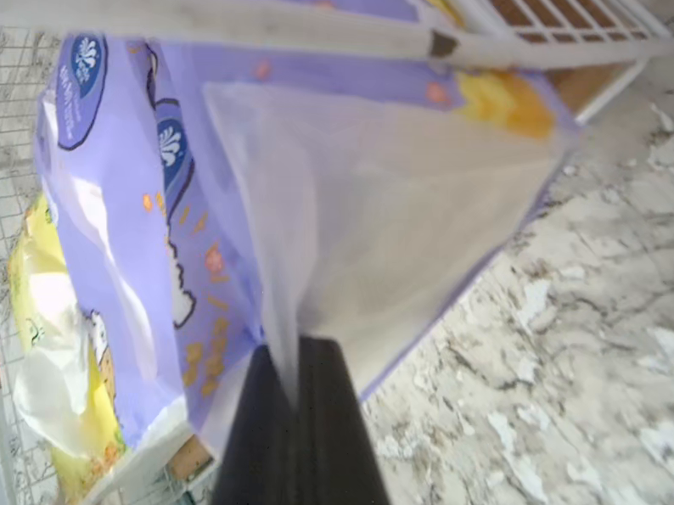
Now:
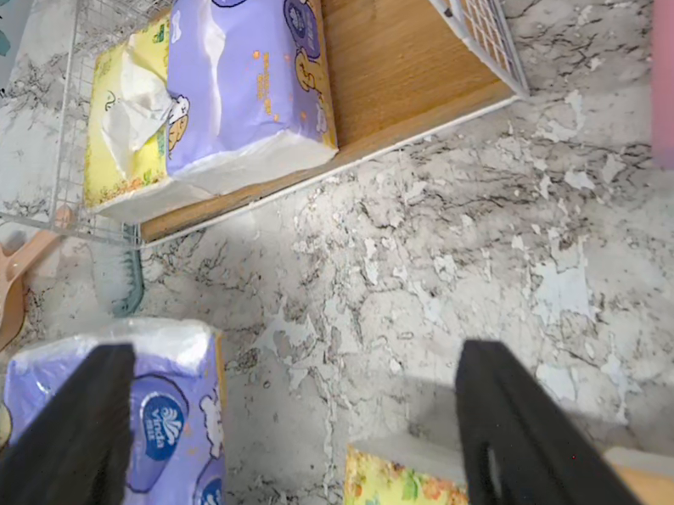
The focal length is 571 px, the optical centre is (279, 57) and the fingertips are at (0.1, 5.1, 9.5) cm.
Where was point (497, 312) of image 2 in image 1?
out of view
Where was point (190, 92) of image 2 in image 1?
[100, 303]
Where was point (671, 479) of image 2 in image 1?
out of view
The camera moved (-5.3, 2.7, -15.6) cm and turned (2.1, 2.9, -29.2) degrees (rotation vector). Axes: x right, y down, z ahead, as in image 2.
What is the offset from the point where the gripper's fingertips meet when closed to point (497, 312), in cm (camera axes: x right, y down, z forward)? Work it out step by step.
In image 1: out of view, so can't triangulate
Estimated depth: about 27.2 cm
Right of the camera: about 10.4 cm
Down from the camera: about 11.4 cm
From the fingertips = (right, down, depth) - fingertips = (10.4, 11.4, 27.2) - (0.1, 5.1, 9.5) = (10.3, 6.3, 17.7) cm
If I closed now, would that point be between the fingertips? no
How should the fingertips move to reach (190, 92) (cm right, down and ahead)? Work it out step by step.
In image 1: (100, 303)
Lens distortion: small
Without the rotation = (100, 303) rotated by (-2.1, -2.9, 29.2) degrees = (-41, 202)
Parallax in x = -41 - 190 = -231 px
Pixels from centre = -41 - 279 = -320 px
Depth = (focal length * move right - pixels from centre * move ahead) / parallax = (571 * (-5.3) - (-320) * (-15.6)) / (-231) = (-3026.3 - 4992) / (-231) = -8018.3 / (-231) = 34.7 cm
Right of the camera = (x - centre x) * depth / focal length = (190 - 279) * 34.7 / 571 = -5.4 cm
Down from the camera = (y - centre y) * depth / focal length = (92 - 57) * 34.7 / 571 = 2.1 cm
From the fingertips = (right, down, depth) - fingertips = (-5.4, 2.1, 34.7) - (0.1, 5.1, 9.5) = (-5.5, -3.0, 25.2) cm
If I closed now, would that point be between the fingertips? no
